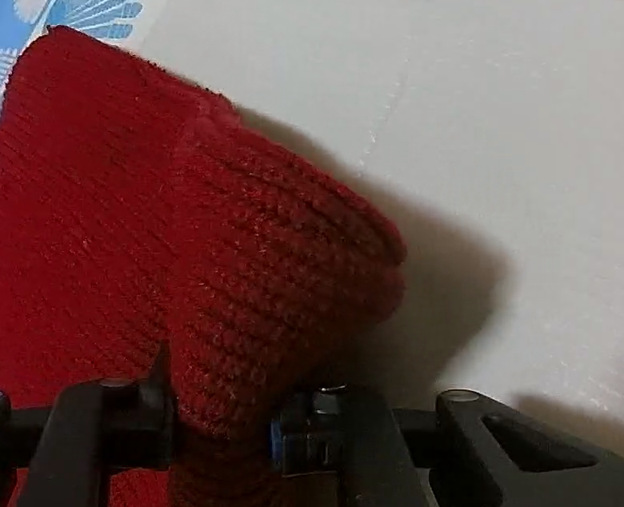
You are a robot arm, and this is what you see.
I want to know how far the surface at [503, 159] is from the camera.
Roughly 16 centimeters.
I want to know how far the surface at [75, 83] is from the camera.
Roughly 22 centimeters.
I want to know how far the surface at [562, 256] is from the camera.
Roughly 14 centimeters.
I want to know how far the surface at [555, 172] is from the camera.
Roughly 15 centimeters.
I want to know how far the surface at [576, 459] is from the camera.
Roughly 8 centimeters.
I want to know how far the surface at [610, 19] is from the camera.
Roughly 15 centimeters.
